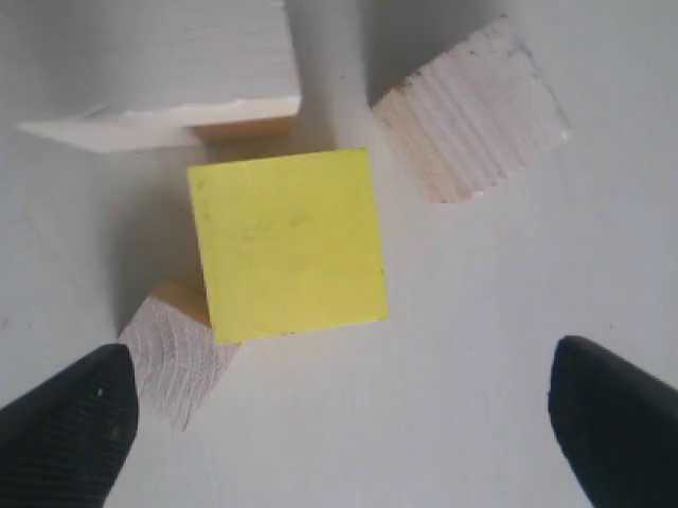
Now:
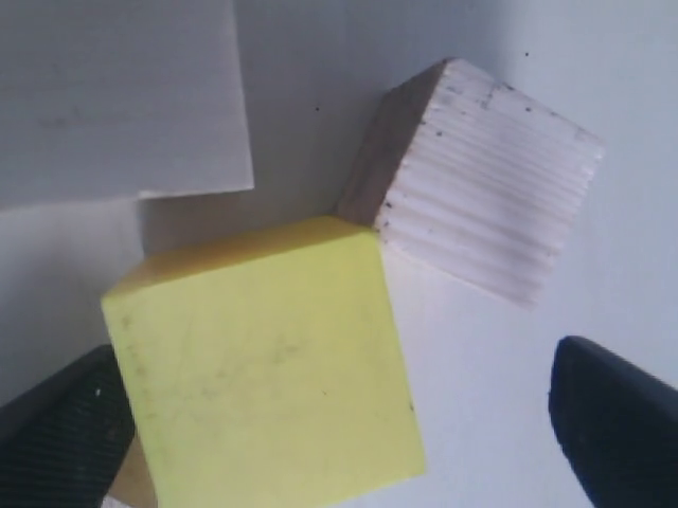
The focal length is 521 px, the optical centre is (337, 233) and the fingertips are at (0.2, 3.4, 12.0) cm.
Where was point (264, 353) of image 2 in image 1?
[285, 218]
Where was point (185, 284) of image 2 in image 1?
[239, 166]
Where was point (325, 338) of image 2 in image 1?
[329, 211]
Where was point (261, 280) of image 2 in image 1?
[287, 170]
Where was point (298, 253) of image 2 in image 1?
[314, 154]
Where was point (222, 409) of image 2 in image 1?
[255, 250]
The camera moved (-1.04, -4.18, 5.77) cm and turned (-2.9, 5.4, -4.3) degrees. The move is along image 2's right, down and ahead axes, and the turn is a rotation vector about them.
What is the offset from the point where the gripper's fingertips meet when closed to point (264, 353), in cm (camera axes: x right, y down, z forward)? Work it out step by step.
Match in image 1: (285, 218)
Lens distortion: small
With the camera's turn undone = (285, 218) rotated by (2.9, -5.4, 4.3) degrees = (237, 185)
Disparity in y = 185 - 353 = -168 px
Pixels from centre = 185 - 233 = -48 px
Depth = (focal length * move down - pixels from centre * move ahead) / disparity = (521 * (-4.18) - (-48) * 5.77) / (-168) = (-2177.78 - (-276.96)) / (-168) = -1900.82 / (-168) = 11.3 cm
Right of the camera = (x - centre x) * depth / focal length = (264 - 337) * 11.3 / 521 = -1.6 cm
Down from the camera = (y - centre y) * depth / focal length = (353 - 233) * 11.3 / 521 = 2.6 cm
Offset = (right, down, depth) - fingertips = (-1.6, 2.6, 11.3) - (0.2, 3.4, 12.0) = (-1.8, -0.8, -0.7) cm
If I closed now, would that point be between the fingertips? yes
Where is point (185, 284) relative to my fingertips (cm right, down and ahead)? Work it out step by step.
Match in image 1: (239, 166)
Lens distortion: small
With the camera's turn undone = (239, 166) rotated by (2.9, -5.4, 4.3) degrees = (193, 128)
Disparity in y = 128 - 284 = -156 px
Pixels from centre = 128 - 233 = -105 px
Depth = (focal length * move down - pixels from centre * move ahead) / disparity = (521 * (-4.18) - (-105) * 5.77) / (-156) = (-2177.78 - (-605.85)) / (-156) = -1571.93 / (-156) = 10.1 cm
Right of the camera = (x - centre x) * depth / focal length = (185 - 337) * 10.1 / 521 = -2.9 cm
Down from the camera = (y - centre y) * depth / focal length = (284 - 233) * 10.1 / 521 = 1.0 cm
Offset = (right, down, depth) - fingertips = (-2.9, 1.0, 10.1) - (0.2, 3.4, 12.0) = (-3.1, -2.4, -1.9) cm
If I closed now, would that point be between the fingertips? no
